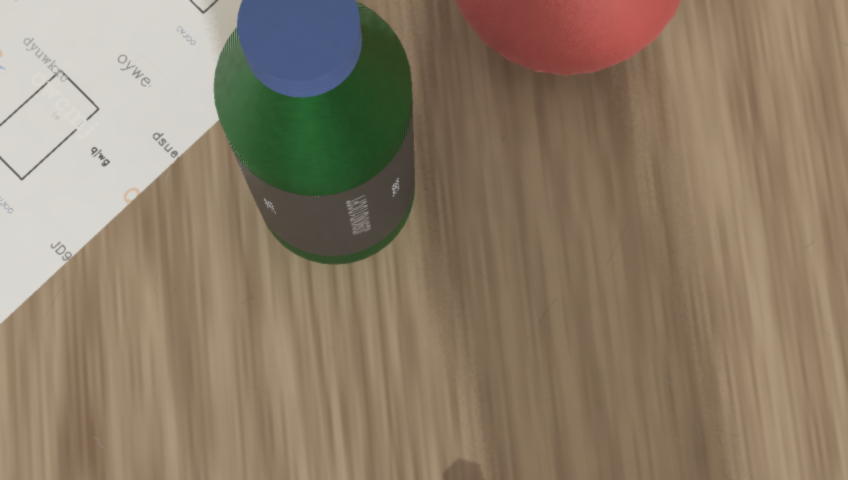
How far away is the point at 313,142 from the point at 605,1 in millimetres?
124

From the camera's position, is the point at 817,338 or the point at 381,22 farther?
the point at 817,338

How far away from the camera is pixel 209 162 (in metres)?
0.545

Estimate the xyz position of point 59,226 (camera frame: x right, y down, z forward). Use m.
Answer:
(-0.125, -0.005, 0.540)

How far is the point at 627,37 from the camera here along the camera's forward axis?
1.647 feet

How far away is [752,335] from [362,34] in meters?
0.197

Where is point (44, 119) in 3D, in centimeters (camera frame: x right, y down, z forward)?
(-13.2, -4.2, 54.9)

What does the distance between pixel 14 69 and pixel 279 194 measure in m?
0.152

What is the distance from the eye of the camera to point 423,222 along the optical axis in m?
0.541

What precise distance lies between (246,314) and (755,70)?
0.645 ft

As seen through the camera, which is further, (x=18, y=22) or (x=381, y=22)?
(x=18, y=22)

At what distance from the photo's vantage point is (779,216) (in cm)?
54.1

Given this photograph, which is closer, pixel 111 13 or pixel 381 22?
pixel 381 22

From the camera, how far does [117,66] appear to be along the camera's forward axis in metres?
0.553

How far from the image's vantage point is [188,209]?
1.778 ft

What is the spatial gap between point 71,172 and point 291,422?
0.116m

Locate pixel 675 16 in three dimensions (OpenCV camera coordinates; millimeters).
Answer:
(89, -79, 557)

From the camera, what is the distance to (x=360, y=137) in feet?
1.373

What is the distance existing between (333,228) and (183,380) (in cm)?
8.6

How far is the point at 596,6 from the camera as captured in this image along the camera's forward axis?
0.489 metres

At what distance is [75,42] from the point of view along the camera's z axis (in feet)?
1.820
